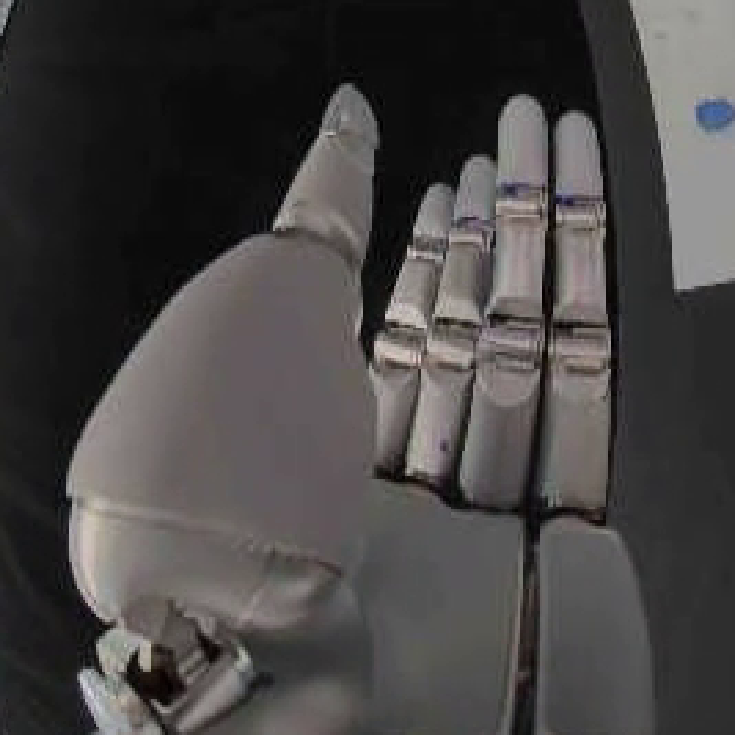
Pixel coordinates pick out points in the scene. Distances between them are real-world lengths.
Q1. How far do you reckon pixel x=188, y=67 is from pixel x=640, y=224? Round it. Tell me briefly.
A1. Close to 37 inches.

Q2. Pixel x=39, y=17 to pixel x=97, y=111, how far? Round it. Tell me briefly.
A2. Just about 25 inches.

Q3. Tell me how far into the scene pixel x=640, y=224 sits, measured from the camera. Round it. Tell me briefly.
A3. 11 inches, roughly.

